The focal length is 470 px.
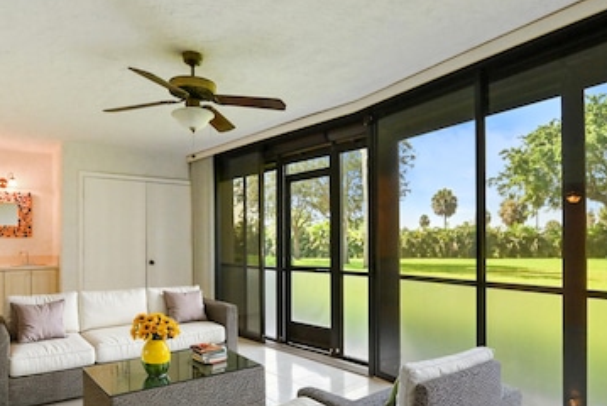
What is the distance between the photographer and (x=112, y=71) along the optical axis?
3.84 m

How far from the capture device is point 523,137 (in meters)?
3.16

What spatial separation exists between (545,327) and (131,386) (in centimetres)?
268

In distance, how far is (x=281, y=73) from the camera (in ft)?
12.6

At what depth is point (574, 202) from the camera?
282 cm

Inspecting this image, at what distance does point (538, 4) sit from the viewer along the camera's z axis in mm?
2675

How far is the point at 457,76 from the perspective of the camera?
361cm

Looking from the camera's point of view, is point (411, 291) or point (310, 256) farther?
point (310, 256)

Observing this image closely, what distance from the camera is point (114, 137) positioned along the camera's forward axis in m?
6.27

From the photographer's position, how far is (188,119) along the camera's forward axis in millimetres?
3232

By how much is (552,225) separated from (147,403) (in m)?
2.78

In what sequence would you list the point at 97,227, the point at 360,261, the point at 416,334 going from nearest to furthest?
1. the point at 416,334
2. the point at 360,261
3. the point at 97,227

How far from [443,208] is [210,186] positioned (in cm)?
410

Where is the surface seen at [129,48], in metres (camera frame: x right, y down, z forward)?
(-1.17, -1.04, 3.37)

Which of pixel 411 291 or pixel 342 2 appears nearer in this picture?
pixel 342 2

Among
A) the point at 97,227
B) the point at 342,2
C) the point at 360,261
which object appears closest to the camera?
the point at 342,2

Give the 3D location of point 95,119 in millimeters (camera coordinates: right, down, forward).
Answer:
(-2236, -886, 5331)

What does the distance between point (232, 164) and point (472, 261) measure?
159 inches

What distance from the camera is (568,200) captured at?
284 centimetres

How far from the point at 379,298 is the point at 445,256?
33.6 inches

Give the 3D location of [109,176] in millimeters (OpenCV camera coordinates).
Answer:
(-2672, -336, 6744)

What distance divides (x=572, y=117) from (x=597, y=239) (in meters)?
0.78

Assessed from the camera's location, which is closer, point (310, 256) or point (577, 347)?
point (577, 347)
